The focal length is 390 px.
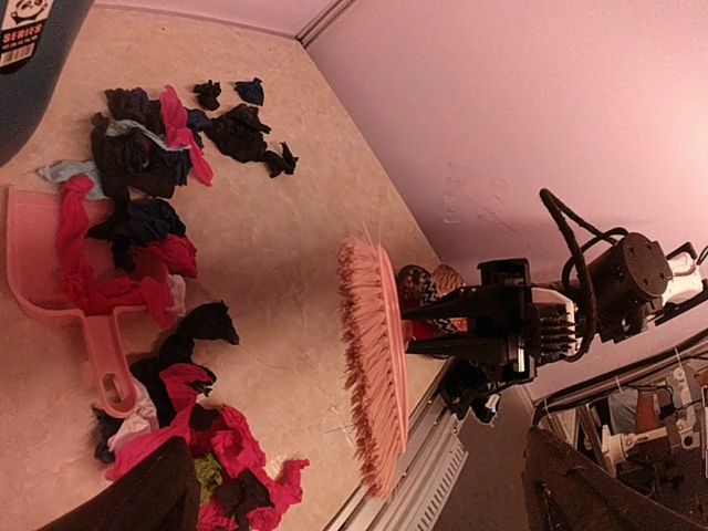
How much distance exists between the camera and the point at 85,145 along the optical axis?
0.31 meters

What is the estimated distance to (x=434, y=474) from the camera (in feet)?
1.53

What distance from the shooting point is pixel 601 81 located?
554mm

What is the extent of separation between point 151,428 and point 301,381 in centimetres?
18.1

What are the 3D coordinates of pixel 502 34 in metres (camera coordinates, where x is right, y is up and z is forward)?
(0.281, 0.440, 0.619)

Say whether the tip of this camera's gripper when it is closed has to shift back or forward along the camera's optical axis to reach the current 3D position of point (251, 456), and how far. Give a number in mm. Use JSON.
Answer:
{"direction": "forward", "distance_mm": 174}

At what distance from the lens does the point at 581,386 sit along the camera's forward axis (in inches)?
29.57

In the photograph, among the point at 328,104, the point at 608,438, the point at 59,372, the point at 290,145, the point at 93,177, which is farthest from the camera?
the point at 608,438

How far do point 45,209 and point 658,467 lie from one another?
4781 mm

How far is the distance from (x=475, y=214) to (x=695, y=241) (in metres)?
0.46

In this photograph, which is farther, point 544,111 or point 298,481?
point 544,111

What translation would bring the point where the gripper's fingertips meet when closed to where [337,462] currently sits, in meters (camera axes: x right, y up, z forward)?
(-0.019, -0.155, 0.280)

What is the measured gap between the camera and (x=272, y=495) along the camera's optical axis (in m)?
0.29

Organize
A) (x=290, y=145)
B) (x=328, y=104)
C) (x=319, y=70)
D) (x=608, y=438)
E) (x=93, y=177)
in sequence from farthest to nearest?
1. (x=608, y=438)
2. (x=319, y=70)
3. (x=328, y=104)
4. (x=290, y=145)
5. (x=93, y=177)

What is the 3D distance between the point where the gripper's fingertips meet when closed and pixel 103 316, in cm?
24.3

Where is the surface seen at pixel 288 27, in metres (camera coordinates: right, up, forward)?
(-0.149, 0.529, 0.747)

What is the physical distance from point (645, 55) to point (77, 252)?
2.825 ft

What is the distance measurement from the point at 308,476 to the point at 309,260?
0.26 metres

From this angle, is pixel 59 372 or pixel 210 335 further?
pixel 210 335

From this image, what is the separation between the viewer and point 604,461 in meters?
1.08

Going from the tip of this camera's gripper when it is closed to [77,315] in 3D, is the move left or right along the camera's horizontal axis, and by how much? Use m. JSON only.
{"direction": "left", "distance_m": 0.197}

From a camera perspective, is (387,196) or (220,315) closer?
(220,315)

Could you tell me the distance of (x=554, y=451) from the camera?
0.08 meters

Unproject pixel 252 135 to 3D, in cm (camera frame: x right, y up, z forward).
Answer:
(-13.3, 16.9, 47.6)

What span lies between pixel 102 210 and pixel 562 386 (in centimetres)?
90.6

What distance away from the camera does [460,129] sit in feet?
2.37

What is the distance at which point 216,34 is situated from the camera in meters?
0.55
